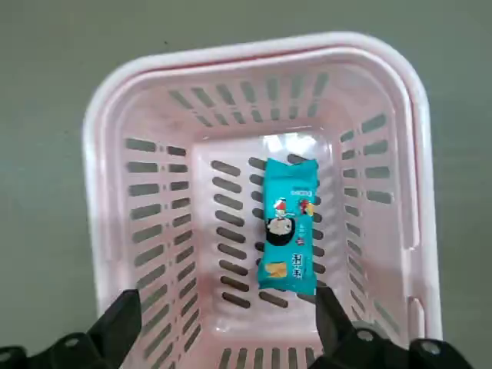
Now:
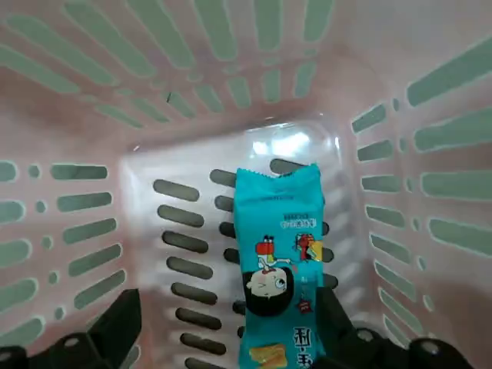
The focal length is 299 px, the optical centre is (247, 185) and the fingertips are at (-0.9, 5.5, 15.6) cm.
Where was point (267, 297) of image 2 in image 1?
[278, 235]
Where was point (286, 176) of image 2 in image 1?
[296, 165]
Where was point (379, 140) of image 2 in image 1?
[350, 148]
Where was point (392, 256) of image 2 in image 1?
[352, 214]
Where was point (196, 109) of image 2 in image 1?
[247, 120]
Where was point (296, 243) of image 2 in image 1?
[298, 204]
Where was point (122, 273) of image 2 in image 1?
[190, 215]
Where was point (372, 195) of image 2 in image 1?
[346, 180]
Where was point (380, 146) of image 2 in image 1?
[350, 152]
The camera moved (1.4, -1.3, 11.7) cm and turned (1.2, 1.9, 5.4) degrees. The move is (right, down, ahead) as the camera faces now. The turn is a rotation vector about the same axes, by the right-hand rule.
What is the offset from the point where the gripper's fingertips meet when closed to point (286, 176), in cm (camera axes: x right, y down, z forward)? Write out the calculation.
In image 1: (296, 165)
Lens distortion: small
Corrected for the turn = (296, 165) rotated by (-1.2, -1.9, -5.4) degrees = (284, 167)
Parallax in y = 167 - 176 = -9 px, too small to triangulate
Depth ≈ 18.0 cm
Right of the camera = (x - centre x) × depth / focal length = (286 - 247) × 18.0 / 299 = 2.3 cm
Down from the camera = (y - centre y) × depth / focal length = (176 - 185) × 18.0 / 299 = -0.5 cm
From the fingertips = (right, down, depth) - fingertips = (2.3, -0.5, 18.0) - (-0.9, 5.5, 15.6) = (3.2, -6.0, 2.4) cm
Would closing now pinch that exact spot? no
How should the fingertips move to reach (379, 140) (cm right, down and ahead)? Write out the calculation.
In image 1: (350, 148)
Lens distortion: small
Corrected for the turn = (350, 148) rotated by (-1.2, -1.9, -5.4) degrees = (335, 146)
Parallax in x = 335 - 379 = -44 px
Pixels from centre = 335 - 247 = 88 px
Depth = (focal length × move right - pixels from centre × move ahead) / parallax = (299 × 1.4 - 88 × 11.7) / (-44) = (418.6 - 1029.6) / (-44) = -611 / (-44) = 13.9 cm
Right of the camera = (x - centre x) × depth / focal length = (379 - 247) × 13.9 / 299 = 6.1 cm
Down from the camera = (y - centre y) × depth / focal length = (140 - 185) × 13.9 / 299 = -2.1 cm
From the fingertips = (right, down, depth) - fingertips = (6.1, -2.1, 13.9) - (-0.9, 5.5, 15.6) = (7.0, -7.6, -1.7) cm
Would closing now pinch that exact spot? no
